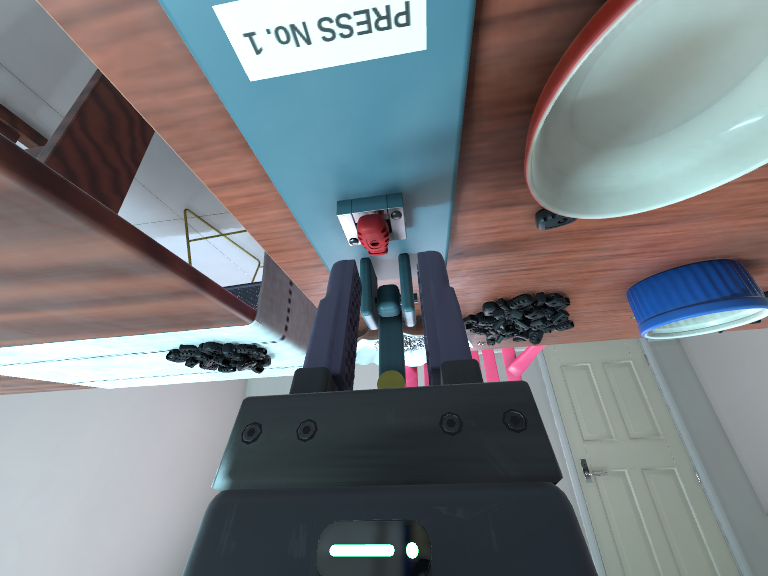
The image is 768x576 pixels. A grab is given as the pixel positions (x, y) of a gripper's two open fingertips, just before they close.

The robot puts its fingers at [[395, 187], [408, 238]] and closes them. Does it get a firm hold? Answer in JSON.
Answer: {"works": false, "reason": "blocked"}

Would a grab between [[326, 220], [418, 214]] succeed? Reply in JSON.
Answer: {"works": true}

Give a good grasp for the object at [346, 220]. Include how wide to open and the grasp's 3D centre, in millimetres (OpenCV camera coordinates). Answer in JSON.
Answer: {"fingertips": [[323, 227], [425, 214]], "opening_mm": 57, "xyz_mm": [-6, -37, 162]}

